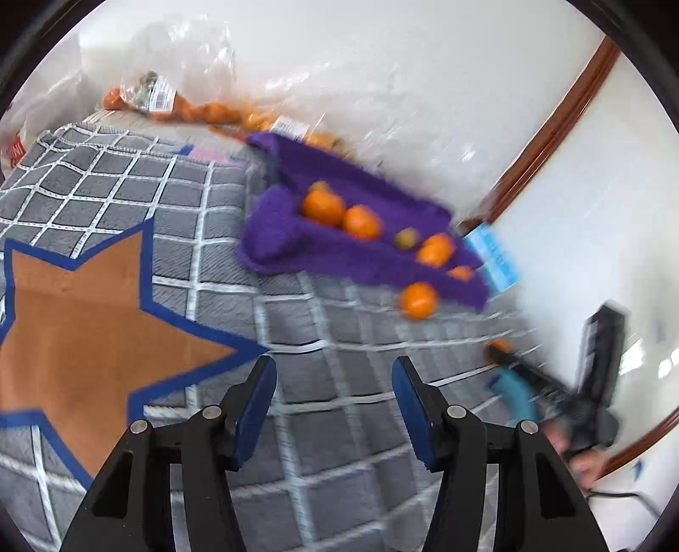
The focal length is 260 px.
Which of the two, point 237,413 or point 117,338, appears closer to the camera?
point 237,413

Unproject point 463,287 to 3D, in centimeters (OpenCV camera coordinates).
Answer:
(16.2, -1.0, 30.1)

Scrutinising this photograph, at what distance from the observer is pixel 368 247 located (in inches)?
8.19

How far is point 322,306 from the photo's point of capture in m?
0.186

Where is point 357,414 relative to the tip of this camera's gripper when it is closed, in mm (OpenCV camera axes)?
(13, 34, 9)

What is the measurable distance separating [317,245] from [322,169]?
0.640 feet

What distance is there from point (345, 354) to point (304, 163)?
0.851 feet

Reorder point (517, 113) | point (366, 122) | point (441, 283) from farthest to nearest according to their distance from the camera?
1. point (517, 113)
2. point (366, 122)
3. point (441, 283)

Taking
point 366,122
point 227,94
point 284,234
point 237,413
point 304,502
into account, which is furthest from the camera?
point 366,122

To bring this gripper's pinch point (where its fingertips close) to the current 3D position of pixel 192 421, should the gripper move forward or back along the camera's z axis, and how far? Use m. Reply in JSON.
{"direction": "back", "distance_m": 0.065}

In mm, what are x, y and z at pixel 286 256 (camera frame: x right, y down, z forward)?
(-34, -27, 181)

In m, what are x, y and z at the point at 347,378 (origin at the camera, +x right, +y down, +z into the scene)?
(0.008, 0.051, 0.155)

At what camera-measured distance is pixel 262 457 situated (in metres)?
0.100

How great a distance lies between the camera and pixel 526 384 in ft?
0.568

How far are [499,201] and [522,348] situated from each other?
0.520 metres

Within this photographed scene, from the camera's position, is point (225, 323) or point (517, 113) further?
point (517, 113)

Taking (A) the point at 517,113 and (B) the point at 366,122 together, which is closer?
(B) the point at 366,122

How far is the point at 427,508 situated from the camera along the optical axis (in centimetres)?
11.7

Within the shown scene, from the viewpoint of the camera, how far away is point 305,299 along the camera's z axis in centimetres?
18.2

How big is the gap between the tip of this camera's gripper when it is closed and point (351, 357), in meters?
0.040

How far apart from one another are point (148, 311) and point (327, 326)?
11.4cm

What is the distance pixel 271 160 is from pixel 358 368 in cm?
21.6

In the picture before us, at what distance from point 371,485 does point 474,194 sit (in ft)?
2.154

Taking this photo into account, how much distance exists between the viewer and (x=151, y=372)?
9.6cm

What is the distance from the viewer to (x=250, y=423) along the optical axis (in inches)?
2.96

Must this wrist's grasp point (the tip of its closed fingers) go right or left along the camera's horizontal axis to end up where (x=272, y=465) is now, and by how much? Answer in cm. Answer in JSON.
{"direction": "left", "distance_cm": 2.8}

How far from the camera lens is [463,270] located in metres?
0.322
